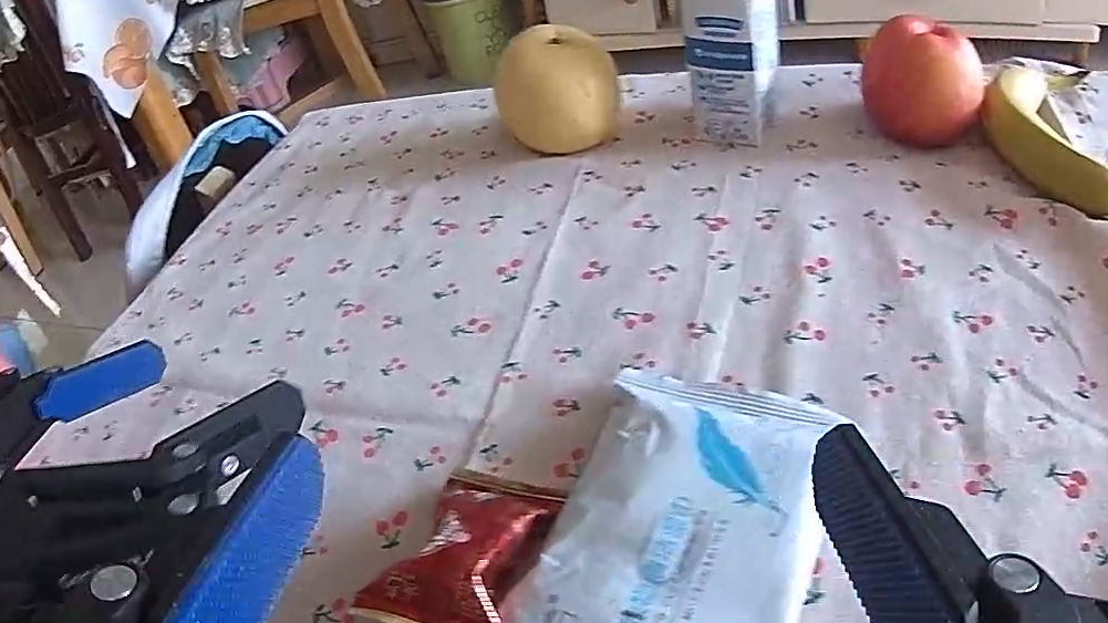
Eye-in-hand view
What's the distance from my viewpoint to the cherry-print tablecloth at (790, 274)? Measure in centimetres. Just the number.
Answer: 30.6
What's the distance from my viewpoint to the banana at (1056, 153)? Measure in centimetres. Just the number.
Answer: 29.1
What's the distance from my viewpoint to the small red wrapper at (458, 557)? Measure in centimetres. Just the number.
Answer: 19.6
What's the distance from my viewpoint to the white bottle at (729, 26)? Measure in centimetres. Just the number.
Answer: 35.2
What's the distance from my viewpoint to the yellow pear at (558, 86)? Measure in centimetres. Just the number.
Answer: 39.3
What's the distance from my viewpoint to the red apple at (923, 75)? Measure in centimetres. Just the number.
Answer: 33.5
